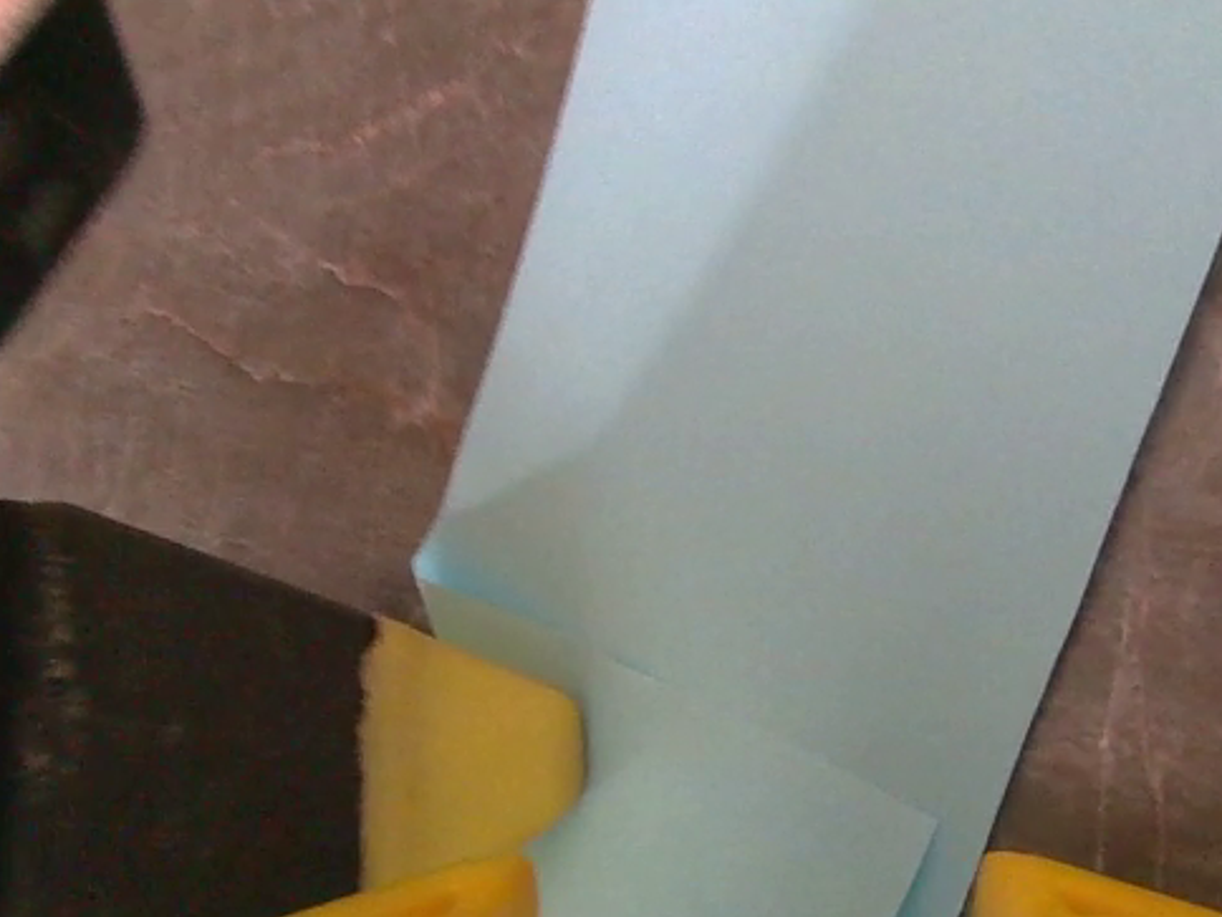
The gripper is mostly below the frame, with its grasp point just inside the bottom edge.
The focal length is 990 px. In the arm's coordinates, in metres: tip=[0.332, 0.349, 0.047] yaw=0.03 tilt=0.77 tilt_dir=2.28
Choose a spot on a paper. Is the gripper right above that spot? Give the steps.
Paper: pixel (897, 365)
Where the gripper would land: (880, 849)
Offset right in the image ≈ 0.004 m
Offset up in the image ≈ 0.058 m
Image right, in the arm's axes = (cos(yaw), sin(yaw)) = (cos(0.03), sin(0.03)) = (1.000, 0.030)
Image up, in the arm's axes = (-sin(yaw), cos(yaw)) = (-0.030, 1.000)
Move = offset right × image right + offset up × image up = 0.004 × (1.000, 0.030) + 0.058 × (-0.030, 1.000) = (0.002, 0.058) m
Goal = tip + move = (0.332, 0.349) + (0.002, 0.058) = (0.334, 0.407) m
Length of the move = √(0.002² + 0.058²) = 0.058 m
Lined up (within 0.02 m)? 0.058 ≥ 0.02, so no
